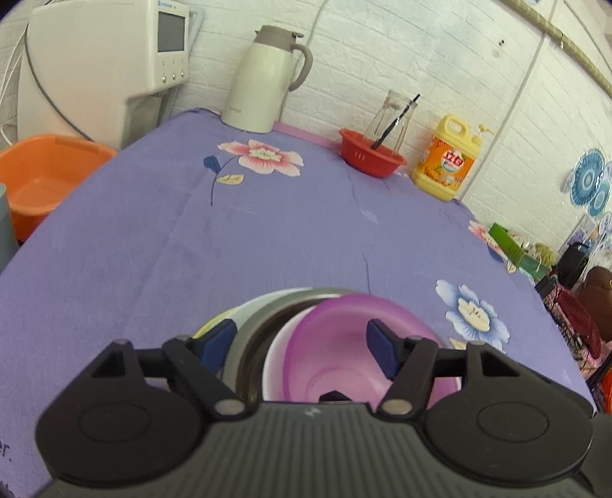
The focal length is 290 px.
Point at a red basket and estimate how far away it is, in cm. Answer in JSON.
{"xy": [379, 163], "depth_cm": 61.4}
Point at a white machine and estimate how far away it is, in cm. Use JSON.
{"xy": [111, 82], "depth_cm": 38.2}
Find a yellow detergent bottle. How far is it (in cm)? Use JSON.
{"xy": [449, 158], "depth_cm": 68.7}
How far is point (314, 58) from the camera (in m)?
0.608
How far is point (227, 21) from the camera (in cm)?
51.5
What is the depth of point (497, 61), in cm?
59.1
